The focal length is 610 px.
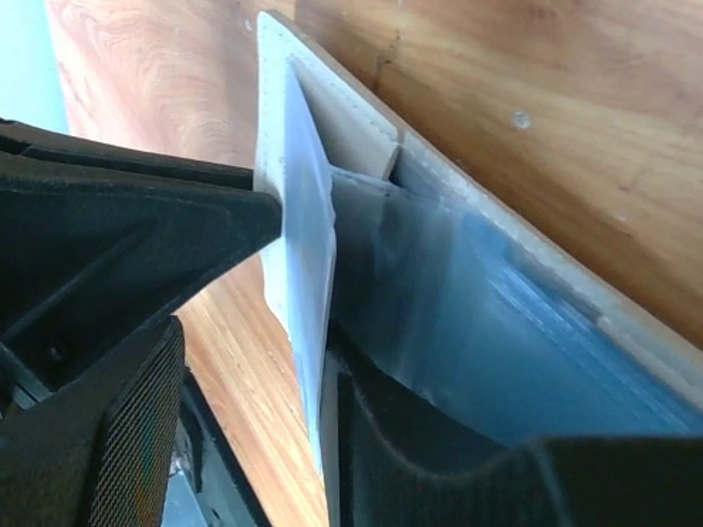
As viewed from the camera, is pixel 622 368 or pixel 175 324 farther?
pixel 175 324

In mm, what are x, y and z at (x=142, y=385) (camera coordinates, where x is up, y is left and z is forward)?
(-20, 35, 98)

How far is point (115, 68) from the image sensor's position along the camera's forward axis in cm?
34.0

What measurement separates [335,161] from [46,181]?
0.069m

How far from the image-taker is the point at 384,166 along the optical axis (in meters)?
0.119

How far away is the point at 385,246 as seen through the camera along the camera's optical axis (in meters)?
0.122

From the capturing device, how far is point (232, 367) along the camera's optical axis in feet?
0.953

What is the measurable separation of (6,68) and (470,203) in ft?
2.028

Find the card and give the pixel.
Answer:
(303, 227)

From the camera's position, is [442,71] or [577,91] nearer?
[577,91]

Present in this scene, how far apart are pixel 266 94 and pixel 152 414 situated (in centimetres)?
8.9

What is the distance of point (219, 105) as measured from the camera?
8.26 inches

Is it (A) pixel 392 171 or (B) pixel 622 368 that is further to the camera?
(A) pixel 392 171

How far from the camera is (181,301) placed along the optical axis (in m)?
0.167

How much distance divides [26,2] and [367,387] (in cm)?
61.0

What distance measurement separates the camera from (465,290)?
111 mm

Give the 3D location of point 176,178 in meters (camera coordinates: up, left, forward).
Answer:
(0.023, 0.048, 0.161)

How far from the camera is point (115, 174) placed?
0.151 meters
